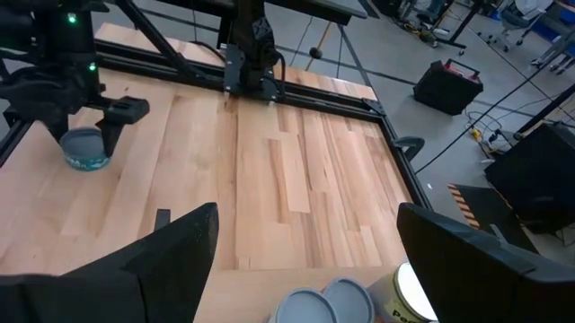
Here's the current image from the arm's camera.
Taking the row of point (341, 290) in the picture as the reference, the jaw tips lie above it.
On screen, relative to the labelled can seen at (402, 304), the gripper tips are higher.
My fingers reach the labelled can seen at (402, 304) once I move 11.8 cm to the right, 20.1 cm down and 14.7 cm forward.
